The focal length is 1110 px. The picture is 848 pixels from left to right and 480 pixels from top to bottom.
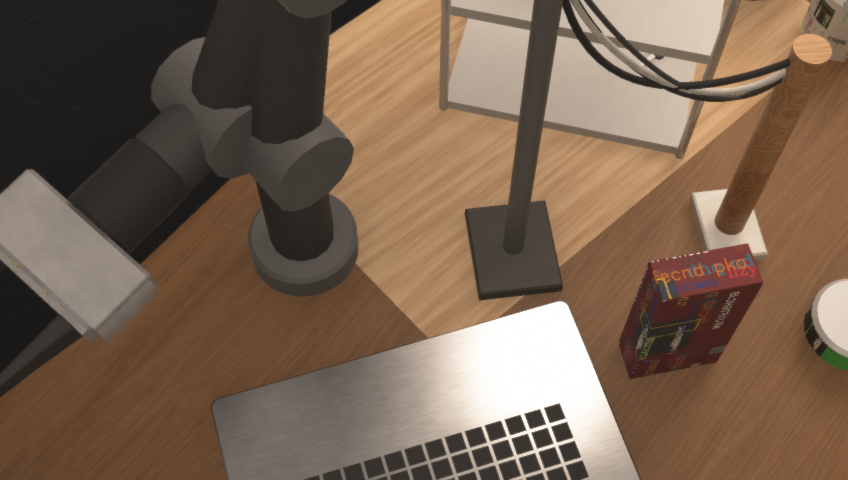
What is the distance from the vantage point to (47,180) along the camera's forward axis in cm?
140.8

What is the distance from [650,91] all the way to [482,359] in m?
0.361

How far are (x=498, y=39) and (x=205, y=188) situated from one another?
2.242 feet

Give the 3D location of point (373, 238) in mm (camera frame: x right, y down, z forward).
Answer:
(-51, -2, 1117)

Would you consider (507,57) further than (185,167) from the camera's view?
Yes

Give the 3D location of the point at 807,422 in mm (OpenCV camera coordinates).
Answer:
(353, 168, 1023)

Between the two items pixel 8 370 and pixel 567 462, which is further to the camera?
pixel 567 462

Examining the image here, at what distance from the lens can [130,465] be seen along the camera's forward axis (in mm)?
1004

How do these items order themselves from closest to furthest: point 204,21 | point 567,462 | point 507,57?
point 567,462
point 507,57
point 204,21

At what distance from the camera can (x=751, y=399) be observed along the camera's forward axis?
40.70 inches

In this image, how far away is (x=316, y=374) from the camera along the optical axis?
1033 millimetres

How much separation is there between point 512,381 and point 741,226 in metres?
0.277

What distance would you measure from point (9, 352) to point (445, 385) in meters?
0.803

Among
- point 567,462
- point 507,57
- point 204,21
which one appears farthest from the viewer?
point 204,21

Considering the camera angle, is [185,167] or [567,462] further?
[567,462]

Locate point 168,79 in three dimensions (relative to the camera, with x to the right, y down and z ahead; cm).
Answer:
(-20.8, -13.1, 90.7)

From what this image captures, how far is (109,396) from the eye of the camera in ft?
3.399

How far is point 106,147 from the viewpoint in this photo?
4.822ft

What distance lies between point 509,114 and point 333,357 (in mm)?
325

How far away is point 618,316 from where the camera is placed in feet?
3.528

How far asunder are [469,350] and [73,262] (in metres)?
0.374

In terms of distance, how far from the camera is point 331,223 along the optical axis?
1.052 metres

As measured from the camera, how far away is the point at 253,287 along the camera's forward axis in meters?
1.091
